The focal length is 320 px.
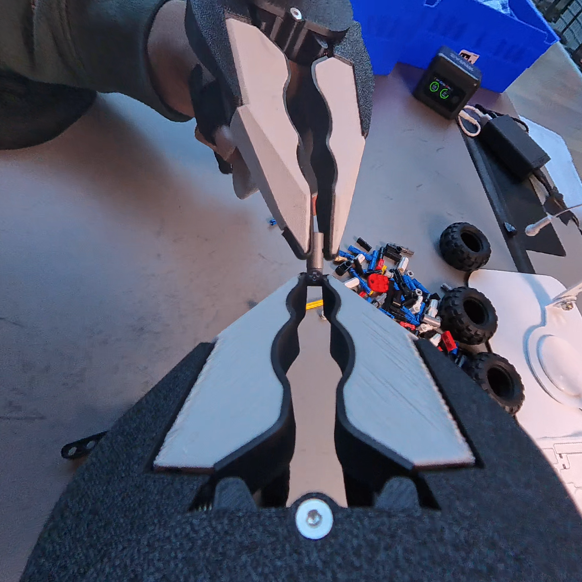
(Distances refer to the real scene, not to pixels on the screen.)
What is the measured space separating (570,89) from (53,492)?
15.549ft

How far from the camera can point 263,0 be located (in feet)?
0.497

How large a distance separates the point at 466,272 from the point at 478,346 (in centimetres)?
8.7

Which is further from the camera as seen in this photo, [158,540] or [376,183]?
[376,183]

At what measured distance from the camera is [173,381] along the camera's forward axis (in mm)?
83

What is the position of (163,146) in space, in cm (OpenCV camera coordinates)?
(-10.7, -12.2, 30.0)

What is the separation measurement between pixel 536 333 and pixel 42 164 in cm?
46.3

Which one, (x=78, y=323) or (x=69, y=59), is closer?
(x=78, y=323)

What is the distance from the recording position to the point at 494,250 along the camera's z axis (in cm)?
37.5

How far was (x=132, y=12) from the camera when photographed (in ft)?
0.700

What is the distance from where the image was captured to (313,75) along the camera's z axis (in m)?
0.158

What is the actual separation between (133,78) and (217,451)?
0.857 feet

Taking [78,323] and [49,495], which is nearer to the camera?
[49,495]

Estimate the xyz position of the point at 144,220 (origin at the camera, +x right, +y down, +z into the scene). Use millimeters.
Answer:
(-108, -51, 260)

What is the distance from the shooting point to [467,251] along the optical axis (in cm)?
31.9

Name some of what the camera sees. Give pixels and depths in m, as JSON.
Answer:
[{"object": "grey counter", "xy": [57, 301], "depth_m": 0.215}, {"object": "small grey connector sleeve", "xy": [317, 249], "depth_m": 0.145}]

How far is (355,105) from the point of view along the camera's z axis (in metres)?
0.166

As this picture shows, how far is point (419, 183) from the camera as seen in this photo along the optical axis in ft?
1.290
